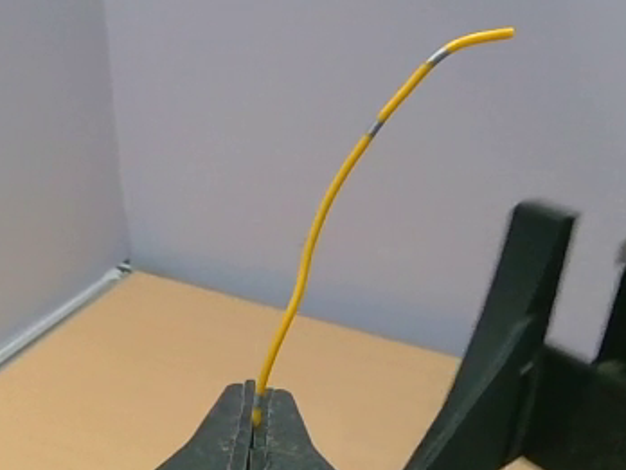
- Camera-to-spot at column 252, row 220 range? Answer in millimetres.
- Its depth is about 861 millimeters.
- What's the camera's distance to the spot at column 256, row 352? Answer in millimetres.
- It's roughly 787 millimeters from the lens.
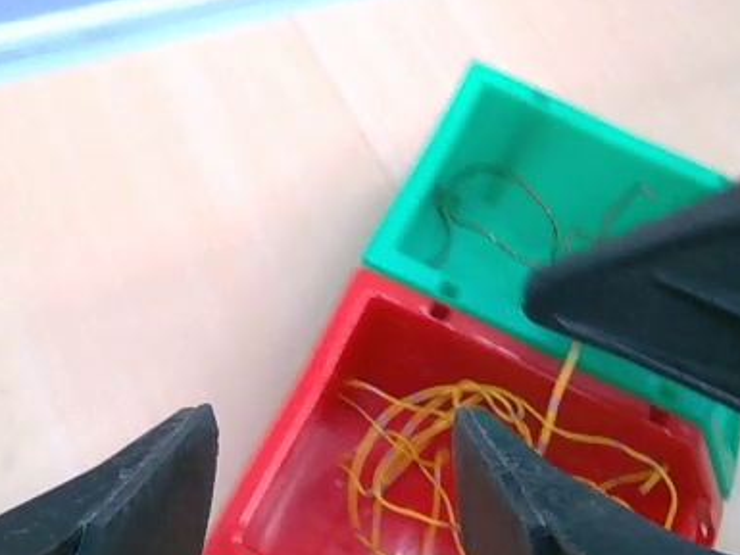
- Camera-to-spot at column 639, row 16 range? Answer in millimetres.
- Its depth is about 498 millimeters.
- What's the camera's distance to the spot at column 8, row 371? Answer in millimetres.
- It's roughly 319 millimeters from the lens.
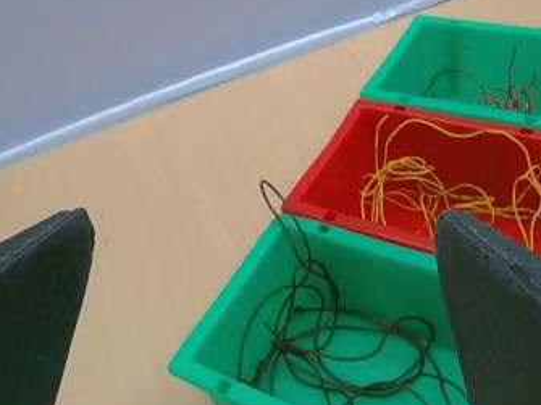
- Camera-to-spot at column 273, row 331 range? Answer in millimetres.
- Its depth is about 399 millimeters.
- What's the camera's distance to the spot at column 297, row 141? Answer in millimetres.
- It's roughly 568 millimeters from the lens.
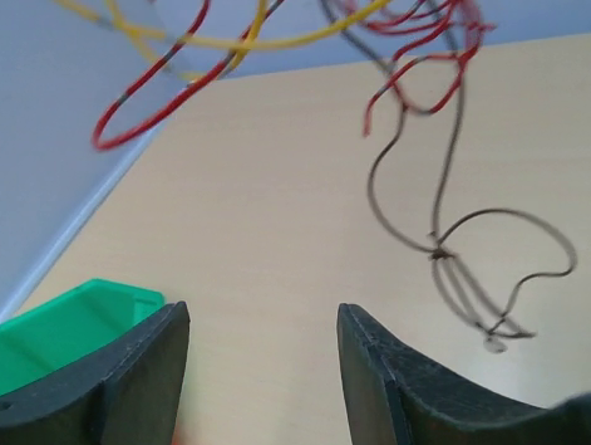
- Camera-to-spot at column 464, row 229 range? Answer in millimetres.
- Its depth is about 420 millimeters.
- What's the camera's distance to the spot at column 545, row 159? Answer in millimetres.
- It's roughly 440 millimeters from the lens.
